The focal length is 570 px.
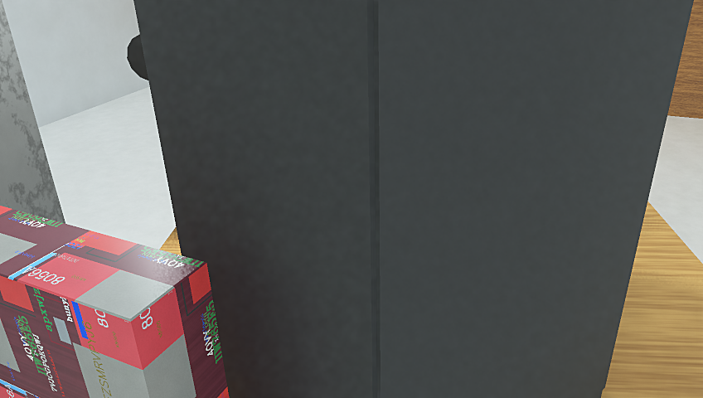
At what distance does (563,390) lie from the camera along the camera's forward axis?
49.2 centimetres

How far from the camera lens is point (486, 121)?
29.1 centimetres

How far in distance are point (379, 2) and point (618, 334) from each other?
57.4 centimetres

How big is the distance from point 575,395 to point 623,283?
4.41 inches

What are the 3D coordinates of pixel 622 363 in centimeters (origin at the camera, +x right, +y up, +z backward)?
(29.2, -17.8, -61.1)

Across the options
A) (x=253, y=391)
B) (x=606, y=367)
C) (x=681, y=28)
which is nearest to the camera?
(x=681, y=28)

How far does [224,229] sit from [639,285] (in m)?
0.578

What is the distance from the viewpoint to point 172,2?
359 millimetres

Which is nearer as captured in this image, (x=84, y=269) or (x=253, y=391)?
(x=84, y=269)

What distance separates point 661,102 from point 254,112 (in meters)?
0.306

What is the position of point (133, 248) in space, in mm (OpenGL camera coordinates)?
(-120, -27, -312)

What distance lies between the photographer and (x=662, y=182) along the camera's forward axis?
2.494 metres

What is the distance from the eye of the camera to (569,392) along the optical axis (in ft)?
1.650

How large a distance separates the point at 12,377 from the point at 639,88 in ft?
1.464

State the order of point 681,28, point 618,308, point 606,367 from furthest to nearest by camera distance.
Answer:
point 606,367 > point 618,308 > point 681,28

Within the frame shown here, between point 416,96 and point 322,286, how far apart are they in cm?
12.5

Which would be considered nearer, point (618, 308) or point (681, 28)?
point (681, 28)

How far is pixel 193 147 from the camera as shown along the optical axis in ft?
1.333

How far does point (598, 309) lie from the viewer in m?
0.481

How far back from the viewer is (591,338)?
19.46 inches

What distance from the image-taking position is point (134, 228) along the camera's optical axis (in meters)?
2.249

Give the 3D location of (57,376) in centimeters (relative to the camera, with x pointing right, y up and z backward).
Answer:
(-16.2, -9.8, -31.1)

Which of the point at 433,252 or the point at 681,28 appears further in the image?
the point at 681,28
